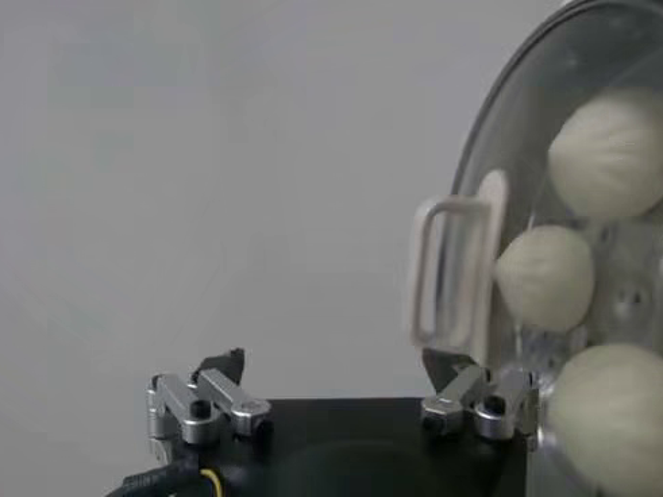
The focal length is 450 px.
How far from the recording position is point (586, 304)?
297 millimetres

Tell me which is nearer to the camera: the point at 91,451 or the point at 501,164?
the point at 501,164

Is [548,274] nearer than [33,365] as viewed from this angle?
Yes

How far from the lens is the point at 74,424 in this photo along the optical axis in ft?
1.838

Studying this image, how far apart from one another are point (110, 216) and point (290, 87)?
11.16 inches

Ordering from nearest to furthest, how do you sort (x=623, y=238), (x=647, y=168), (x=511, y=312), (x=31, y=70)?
(x=647, y=168) → (x=623, y=238) → (x=511, y=312) → (x=31, y=70)

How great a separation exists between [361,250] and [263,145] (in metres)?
0.183

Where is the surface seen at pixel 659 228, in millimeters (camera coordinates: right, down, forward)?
(182, -11, 253)

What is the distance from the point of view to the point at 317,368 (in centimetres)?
58.0

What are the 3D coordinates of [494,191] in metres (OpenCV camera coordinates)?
(0.123, -0.043, 0.341)

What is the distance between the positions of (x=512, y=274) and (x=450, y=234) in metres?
0.071

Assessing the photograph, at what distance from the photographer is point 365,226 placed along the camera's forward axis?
577 millimetres

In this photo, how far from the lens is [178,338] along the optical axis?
56.6 centimetres

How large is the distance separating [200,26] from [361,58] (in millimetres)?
207

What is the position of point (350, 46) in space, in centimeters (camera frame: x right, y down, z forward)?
(2.4, -25.7, 56.7)

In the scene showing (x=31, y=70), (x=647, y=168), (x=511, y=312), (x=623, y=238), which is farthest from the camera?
(x=31, y=70)

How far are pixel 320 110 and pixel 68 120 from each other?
32.0 cm

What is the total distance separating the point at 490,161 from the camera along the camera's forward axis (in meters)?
0.346

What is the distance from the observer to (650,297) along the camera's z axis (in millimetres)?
254

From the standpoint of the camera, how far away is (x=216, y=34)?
55.4 centimetres

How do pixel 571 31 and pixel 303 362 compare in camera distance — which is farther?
pixel 303 362

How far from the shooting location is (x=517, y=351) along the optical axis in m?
0.365

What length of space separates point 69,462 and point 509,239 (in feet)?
1.977
